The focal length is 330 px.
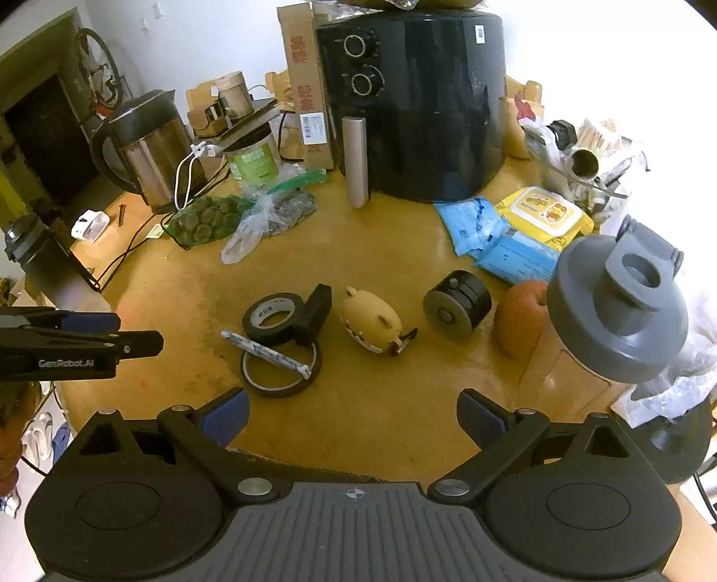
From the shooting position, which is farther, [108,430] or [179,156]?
[179,156]

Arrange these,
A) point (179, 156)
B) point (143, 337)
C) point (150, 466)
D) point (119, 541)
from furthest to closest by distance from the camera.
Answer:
point (179, 156), point (143, 337), point (150, 466), point (119, 541)

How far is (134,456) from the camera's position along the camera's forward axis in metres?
0.054

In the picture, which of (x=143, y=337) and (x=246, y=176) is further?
(x=246, y=176)

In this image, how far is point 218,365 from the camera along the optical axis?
14.27 inches

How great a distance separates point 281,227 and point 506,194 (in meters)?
0.356

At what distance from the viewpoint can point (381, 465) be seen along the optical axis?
0.269 metres

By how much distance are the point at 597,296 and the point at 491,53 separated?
39.4 cm

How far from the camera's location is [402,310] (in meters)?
0.370

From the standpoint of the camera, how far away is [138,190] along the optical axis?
0.601 metres

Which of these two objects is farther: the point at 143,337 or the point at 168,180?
the point at 168,180

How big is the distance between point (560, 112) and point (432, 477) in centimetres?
66.3

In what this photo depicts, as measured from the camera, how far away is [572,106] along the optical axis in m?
0.457

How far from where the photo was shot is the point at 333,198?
1.735 ft

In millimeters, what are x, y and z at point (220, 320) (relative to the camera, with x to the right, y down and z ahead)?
(-172, 13, 405)

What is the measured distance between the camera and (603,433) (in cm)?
7.1

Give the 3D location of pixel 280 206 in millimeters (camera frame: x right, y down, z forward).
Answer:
(-117, -164, 504)

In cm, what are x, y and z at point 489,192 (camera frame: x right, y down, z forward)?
(21.1, -18.6, 47.7)

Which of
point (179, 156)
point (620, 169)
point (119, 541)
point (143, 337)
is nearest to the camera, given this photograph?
point (119, 541)

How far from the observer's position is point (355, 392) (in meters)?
0.317

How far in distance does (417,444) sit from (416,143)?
367mm

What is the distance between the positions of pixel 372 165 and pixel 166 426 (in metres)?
0.473

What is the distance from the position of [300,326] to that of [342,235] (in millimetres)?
189
